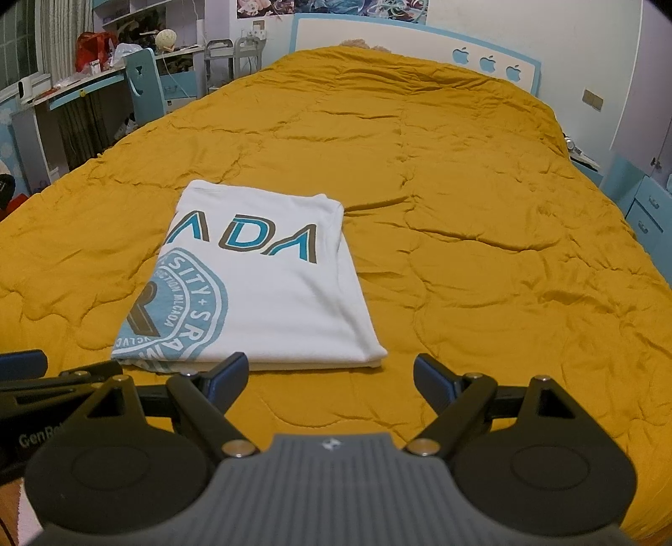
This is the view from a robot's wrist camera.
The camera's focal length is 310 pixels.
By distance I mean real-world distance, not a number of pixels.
range the spot at pixel 317,273 to the spot at pixel 118,115: 310cm
farther one between the mustard quilt located at 482,219 and the blue headboard located at 420,40: the blue headboard
the spot at pixel 317,273 depth from viewpoint: 30cm
